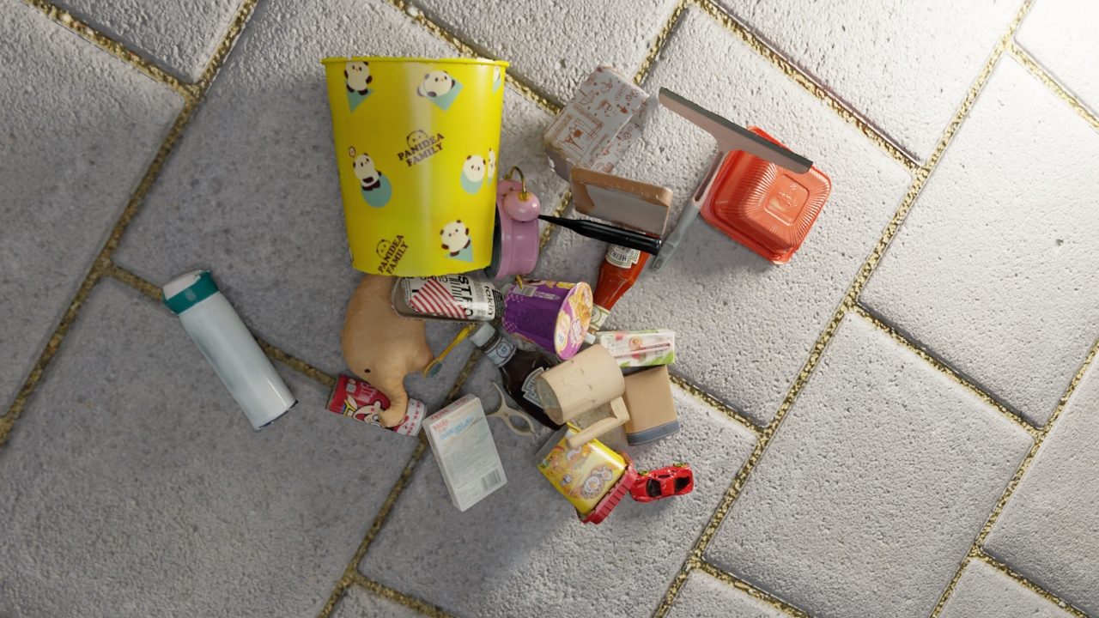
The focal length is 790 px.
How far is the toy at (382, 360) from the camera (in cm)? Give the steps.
Opposite edges: (366, 275), (392, 426)
True size: about 21.1 cm
Size in the image = sqrt((392 - 366)^2 + (426 - 275)^2) = 153 px
Distance = focal length * true size / size in the image = 790 * 21.1 / 153 = 108.9 cm
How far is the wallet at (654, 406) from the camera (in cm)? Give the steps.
Opposite edges: (639, 371), (654, 441)
True size: about 11.2 cm
Size in the image = sqrt((654 - 639)^2 + (441 - 371)^2) = 72 px
Distance = focal length * true size / size in the image = 790 * 11.2 / 72 = 122.9 cm
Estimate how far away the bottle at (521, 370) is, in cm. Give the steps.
Opposite edges: (468, 336), (561, 426)
True size: about 19.1 cm
Size in the image = sqrt((561 - 468)^2 + (426 - 336)^2) = 129 px
Distance = focal length * true size / size in the image = 790 * 19.1 / 129 = 117.0 cm
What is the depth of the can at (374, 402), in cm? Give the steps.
Opposite edges: (332, 390), (422, 420)
True size: about 13.5 cm
Size in the image = sqrt((422 - 332)^2 + (420 - 390)^2) = 95 px
Distance = focal length * true size / size in the image = 790 * 13.5 / 95 = 112.3 cm
